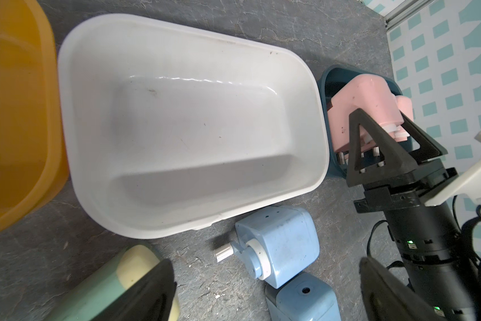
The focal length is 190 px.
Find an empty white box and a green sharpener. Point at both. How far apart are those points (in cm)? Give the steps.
Empty white box: at (80, 164), depth ≈ 12.2 cm
Green sharpener: at (109, 289), depth ≈ 11.2 cm
Offset in the image plane ≈ 7.5 cm
Depth offset = 12.2 - 11.2 = 1.0 cm
Straight-line distance = √(offset in the image plane² + depth offset²) = √(7.5² + 1.0²) = 7.6 cm
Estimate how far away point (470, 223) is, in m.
0.17
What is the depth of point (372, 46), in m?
0.47
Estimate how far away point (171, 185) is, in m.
0.20
